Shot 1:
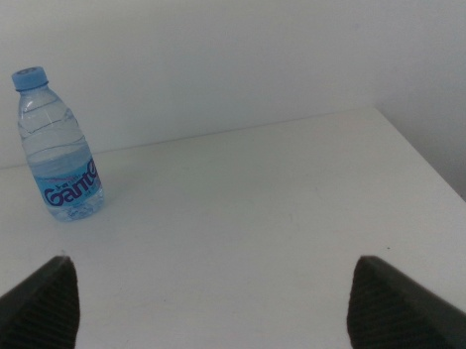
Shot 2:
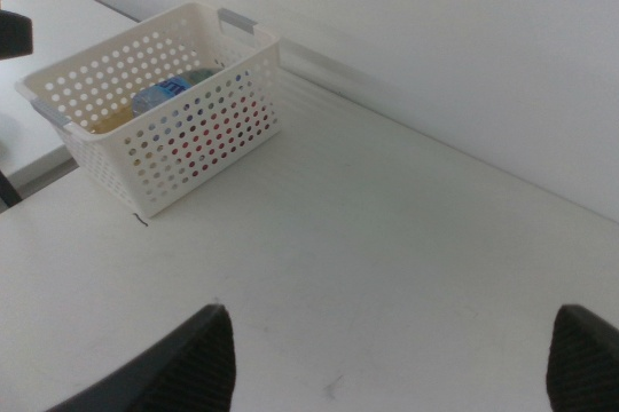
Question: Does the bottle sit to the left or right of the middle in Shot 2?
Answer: left

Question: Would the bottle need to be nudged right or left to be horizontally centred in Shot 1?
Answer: right

